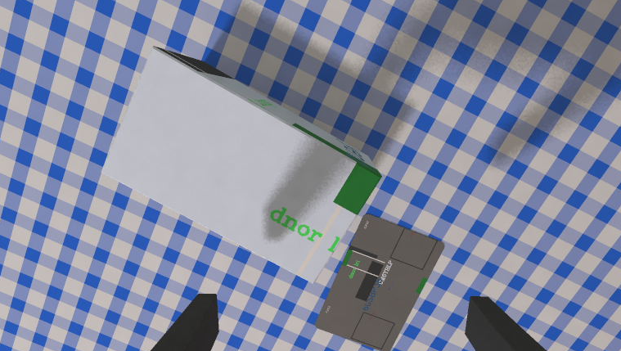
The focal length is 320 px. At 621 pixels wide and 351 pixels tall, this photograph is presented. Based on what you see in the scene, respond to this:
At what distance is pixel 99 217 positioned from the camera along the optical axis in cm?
20.4

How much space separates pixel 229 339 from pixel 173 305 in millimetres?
44

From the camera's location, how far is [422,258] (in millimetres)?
197

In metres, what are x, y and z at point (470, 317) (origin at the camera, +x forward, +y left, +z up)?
(0.108, -0.054, -0.048)

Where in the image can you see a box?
[239,164]

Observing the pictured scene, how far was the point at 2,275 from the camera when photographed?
218mm

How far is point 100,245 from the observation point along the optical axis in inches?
8.21

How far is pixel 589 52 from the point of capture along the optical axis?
0.166 m

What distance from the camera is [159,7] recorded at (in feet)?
0.570

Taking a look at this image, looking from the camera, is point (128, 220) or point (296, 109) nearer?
point (296, 109)

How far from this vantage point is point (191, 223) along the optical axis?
20.1 cm

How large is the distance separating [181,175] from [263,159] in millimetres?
36

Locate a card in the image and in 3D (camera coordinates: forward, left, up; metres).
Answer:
[378, 283], at (0.202, -0.043, -0.068)

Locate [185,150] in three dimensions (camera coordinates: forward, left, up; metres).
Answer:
(0.136, 0.052, 0.011)

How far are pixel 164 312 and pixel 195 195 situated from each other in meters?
0.123

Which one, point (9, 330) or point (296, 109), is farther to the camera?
point (9, 330)

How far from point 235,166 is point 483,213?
14.8 cm

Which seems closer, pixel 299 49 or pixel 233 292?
pixel 299 49

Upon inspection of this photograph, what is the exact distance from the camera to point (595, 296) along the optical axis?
197mm
